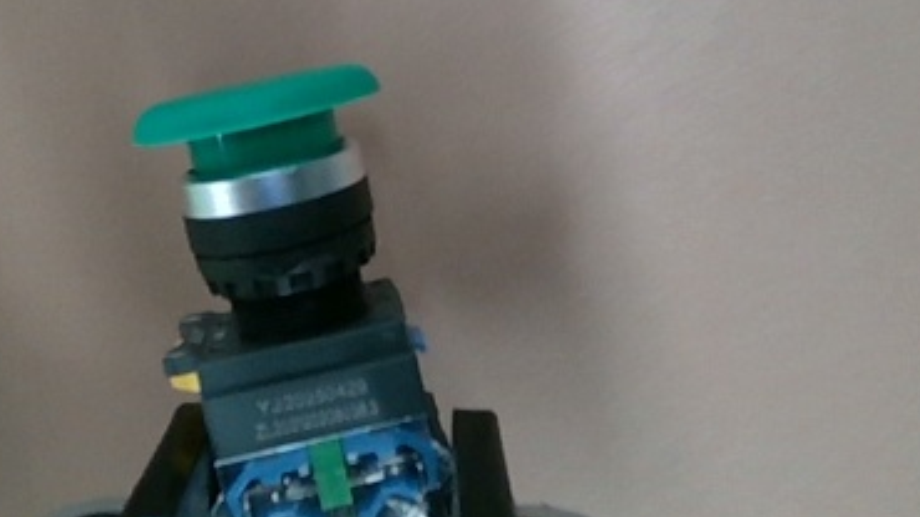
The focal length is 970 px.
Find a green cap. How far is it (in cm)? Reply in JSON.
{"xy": [259, 125], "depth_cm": 14.0}
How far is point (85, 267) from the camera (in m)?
0.234
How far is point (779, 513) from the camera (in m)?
0.237
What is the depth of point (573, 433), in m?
0.235
